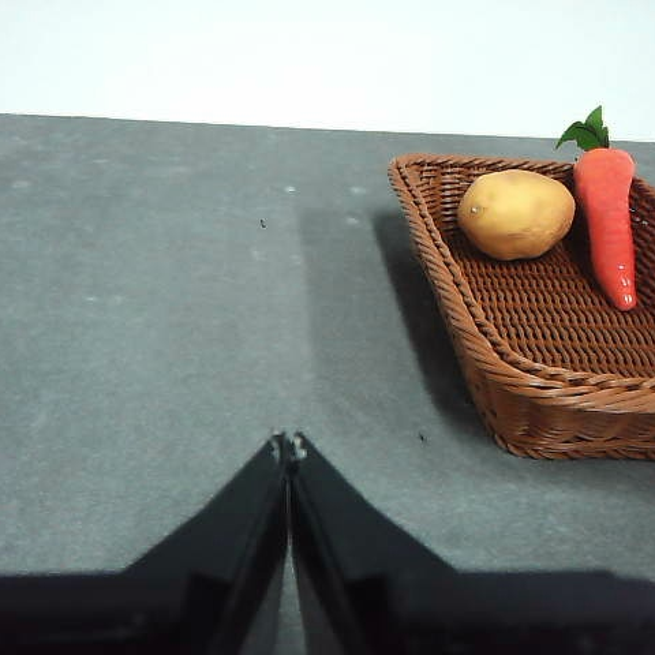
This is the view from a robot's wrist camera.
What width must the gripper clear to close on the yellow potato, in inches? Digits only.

2.9

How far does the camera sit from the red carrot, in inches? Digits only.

17.3

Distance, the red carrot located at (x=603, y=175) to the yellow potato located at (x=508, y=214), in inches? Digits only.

3.6

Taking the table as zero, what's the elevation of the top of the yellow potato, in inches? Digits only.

2.7

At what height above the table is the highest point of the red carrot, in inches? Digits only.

3.3

